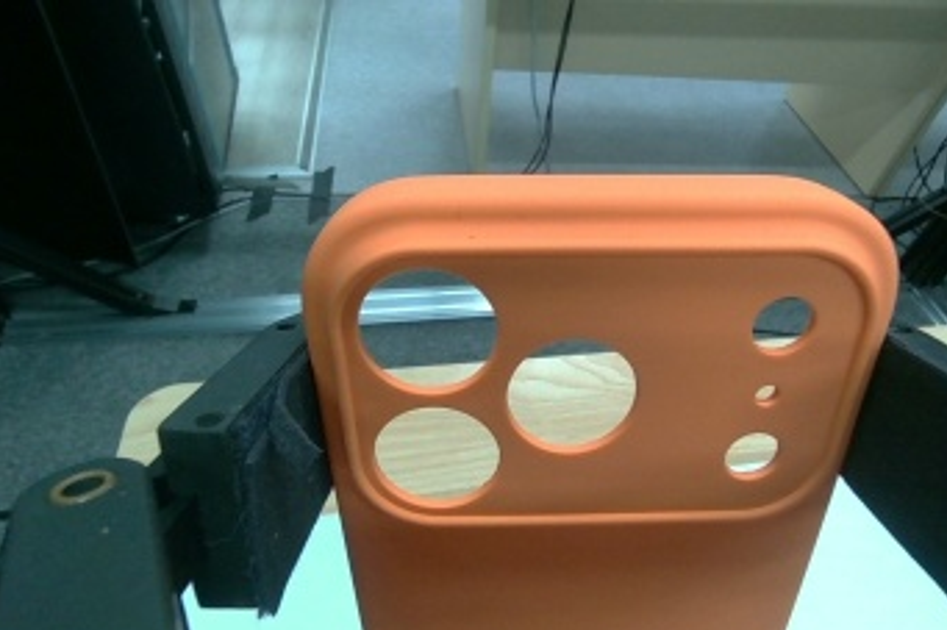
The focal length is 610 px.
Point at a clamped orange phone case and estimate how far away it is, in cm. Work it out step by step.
Position in the image: (620, 556)
Edges: (326, 420), (851, 420)
Size in the image = 851 − 326 = 525 px
Physical size ≈ 6.6 cm
Depth = focal length × physical size ÷ size in the image = 610 × 6.6 ÷ 525 = 7.7 cm
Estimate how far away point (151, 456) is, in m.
0.321
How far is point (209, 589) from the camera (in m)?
0.064
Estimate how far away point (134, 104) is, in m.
1.109
